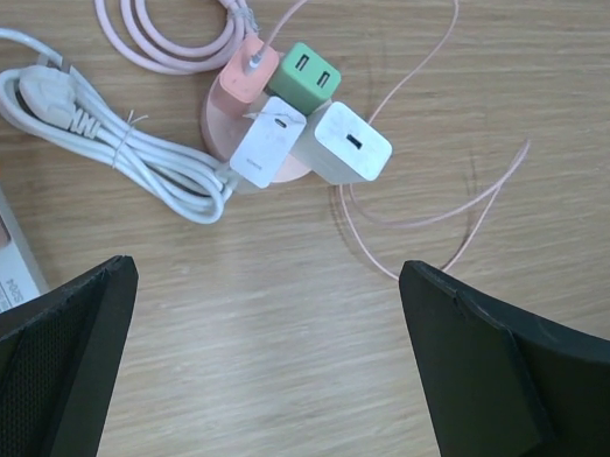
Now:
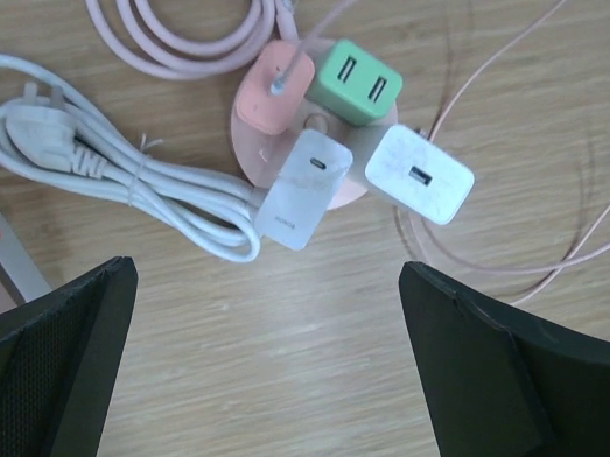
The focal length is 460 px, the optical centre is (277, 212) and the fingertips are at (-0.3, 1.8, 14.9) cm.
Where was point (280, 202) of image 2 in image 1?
[251, 147]
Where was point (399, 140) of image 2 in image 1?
[339, 112]
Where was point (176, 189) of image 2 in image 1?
[157, 155]
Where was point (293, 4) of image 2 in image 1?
[258, 28]
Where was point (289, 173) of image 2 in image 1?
[260, 125]
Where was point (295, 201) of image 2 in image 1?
[263, 148]
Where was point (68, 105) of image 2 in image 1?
[72, 76]
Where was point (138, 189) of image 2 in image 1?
[124, 151]
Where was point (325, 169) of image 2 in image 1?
[286, 128]
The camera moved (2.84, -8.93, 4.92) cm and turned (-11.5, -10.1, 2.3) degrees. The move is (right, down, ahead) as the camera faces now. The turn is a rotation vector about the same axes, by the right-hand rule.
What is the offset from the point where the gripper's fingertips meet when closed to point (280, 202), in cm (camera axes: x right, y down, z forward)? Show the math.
In image 1: (251, 147)
Lens distortion: small
Corrected for the turn = (251, 147) rotated by (11.5, 10.1, -2.3) degrees = (329, 47)
Parallax in y = 47 − 202 = -155 px
Pixels from centre = 47 − 212 = -165 px
Depth = (focal length × move down − pixels from centre × move ahead) / parallax = (460 × (-8.93) − (-165) × 4.92) / (-155) = (-4107.8 − (-811.8)) / (-155) = -3296 / (-155) = 21.3 cm
Right of the camera = (x − centre x) × depth / focal length = (280 − 277) × 21.3 / 460 = 0.1 cm
Down from the camera = (y − centre y) × depth / focal length = (202 − 212) × 21.3 / 460 = -0.5 cm
Offset = (right, down, depth) − fingertips = (0.1, -0.5, 21.3) − (-0.3, 1.8, 14.9) = (0.4, -2.3, 6.4) cm
Between the fingers? no
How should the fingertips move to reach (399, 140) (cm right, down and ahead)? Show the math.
In image 1: (339, 112)
Lens distortion: small
Corrected for the turn = (339, 112) rotated by (11.5, 10.1, -2.3) degrees = (426, -2)
Parallax in y = -2 − 140 = -142 px
Pixels from centre = -2 − 212 = -214 px
Depth = (focal length × move down − pixels from centre × move ahead) / parallax = (460 × (-8.93) − (-214) × 4.92) / (-142) = (-4107.8 − (-1052.88)) / (-142) = -3054.92 / (-142) = 21.5 cm
Right of the camera = (x − centre x) × depth / focal length = (399 − 277) × 21.5 / 460 = 5.7 cm
Down from the camera = (y − centre y) × depth / focal length = (140 − 212) × 21.5 / 460 = -3.4 cm
Offset = (right, down, depth) − fingertips = (5.7, -3.4, 21.5) − (-0.3, 1.8, 14.9) = (6.0, -5.2, 6.6) cm
Between the fingers? no
